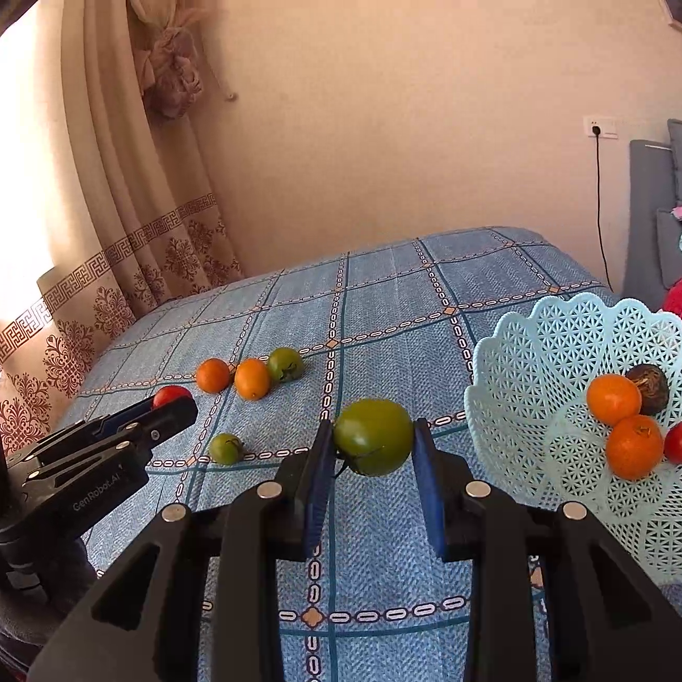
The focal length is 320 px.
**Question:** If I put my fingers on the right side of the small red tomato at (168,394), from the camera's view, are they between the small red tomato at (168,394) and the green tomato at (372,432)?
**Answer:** yes

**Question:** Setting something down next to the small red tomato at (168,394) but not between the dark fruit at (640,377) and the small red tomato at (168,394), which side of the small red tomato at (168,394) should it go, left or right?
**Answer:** left

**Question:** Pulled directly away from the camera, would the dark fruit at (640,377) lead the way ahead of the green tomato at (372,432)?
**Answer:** yes

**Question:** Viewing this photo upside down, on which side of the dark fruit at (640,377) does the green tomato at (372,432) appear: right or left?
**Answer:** right

